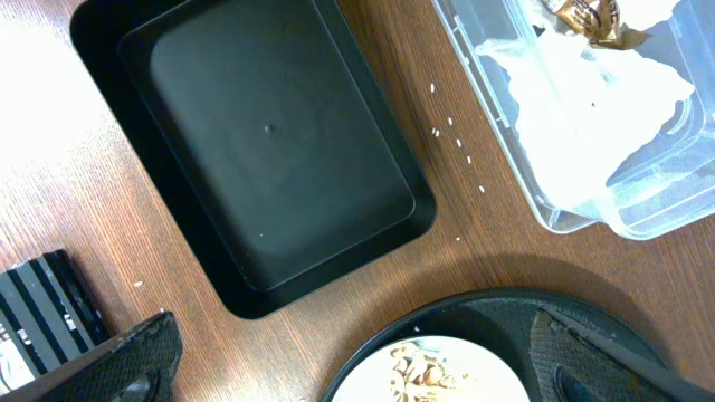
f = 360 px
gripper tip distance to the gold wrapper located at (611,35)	33.6 centimeters.
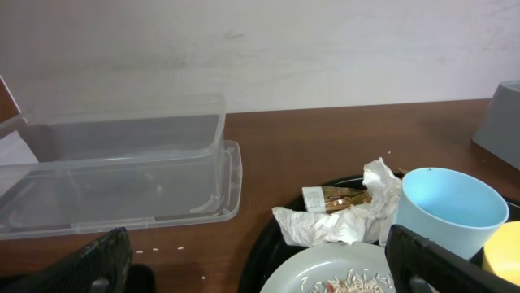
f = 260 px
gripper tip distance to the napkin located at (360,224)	20.7 centimeters.
